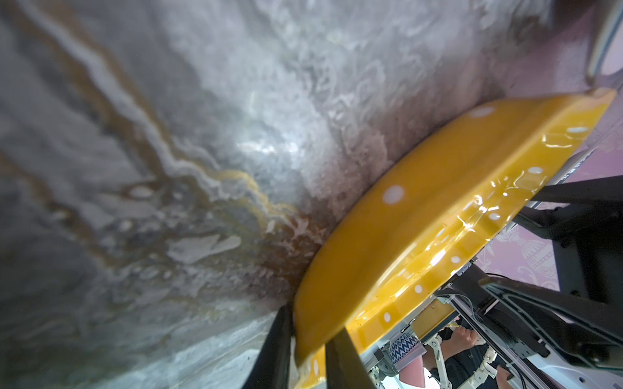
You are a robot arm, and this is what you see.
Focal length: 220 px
Need to know if point (447, 340) is further from the camera than point (372, 272). yes
Who's farther from the camera here, point (60, 173) or point (321, 281)? Point (321, 281) lies farther out.
how far away is point (63, 138) from the camera in this shot
Round it. The camera is 3 cm from point (63, 138).
how far point (447, 340) from point (372, 272)
Round it. Roughly 152 cm in a straight line.
How far does the camera sit from point (426, 88)? Round it. Somewhere near 6 cm.
Estimate the distance between the camera and point (457, 290). Round it. Close to 42 cm.
What's the as-the-crow-flies distance from point (321, 281) to point (60, 173)? Round it. I get 7 cm.
